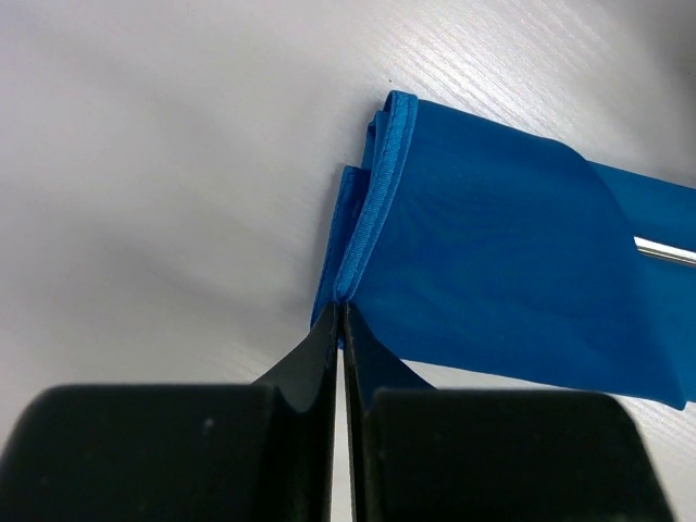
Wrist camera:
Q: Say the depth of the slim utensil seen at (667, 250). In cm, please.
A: The slim utensil seen at (667, 250) sits about 16.8 cm away.
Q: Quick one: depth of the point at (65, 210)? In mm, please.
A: Roughly 148 mm from the viewpoint.
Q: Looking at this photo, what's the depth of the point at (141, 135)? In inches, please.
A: Its depth is about 5.7 in.
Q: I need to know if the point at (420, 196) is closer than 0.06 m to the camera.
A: No
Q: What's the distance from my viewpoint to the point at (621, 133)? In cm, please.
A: It's roughly 16.6 cm from the lens.
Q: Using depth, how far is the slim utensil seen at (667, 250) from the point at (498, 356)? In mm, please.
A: 79 mm
